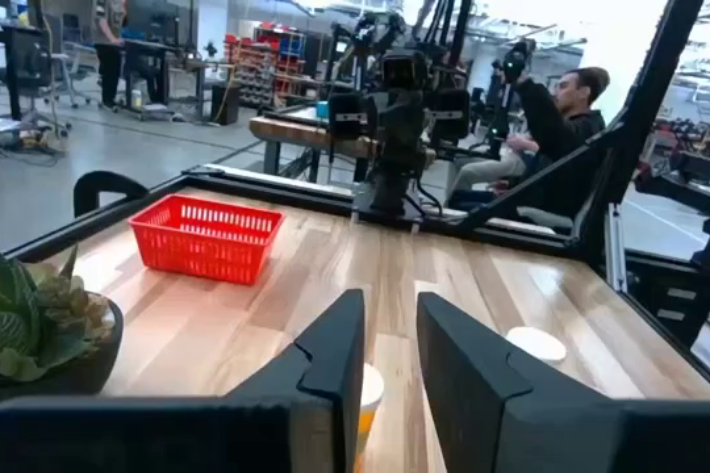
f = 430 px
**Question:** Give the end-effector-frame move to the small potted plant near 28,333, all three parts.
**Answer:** That's 187 mm left, 69 mm down and 98 mm forward.

